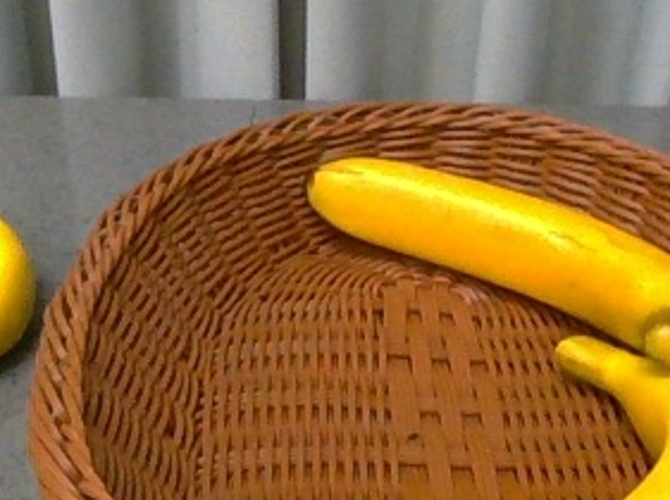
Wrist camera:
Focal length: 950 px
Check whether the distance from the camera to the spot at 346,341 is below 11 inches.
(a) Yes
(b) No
b
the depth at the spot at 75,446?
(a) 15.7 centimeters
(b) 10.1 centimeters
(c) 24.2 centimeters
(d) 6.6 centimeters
c
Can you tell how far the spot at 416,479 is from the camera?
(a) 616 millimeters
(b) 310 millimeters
b
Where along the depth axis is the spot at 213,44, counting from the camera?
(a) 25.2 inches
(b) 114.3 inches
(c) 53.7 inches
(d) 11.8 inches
a
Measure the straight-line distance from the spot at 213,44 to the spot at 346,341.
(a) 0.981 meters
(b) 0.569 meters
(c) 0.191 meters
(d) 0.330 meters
d
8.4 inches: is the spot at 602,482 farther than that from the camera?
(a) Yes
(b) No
a
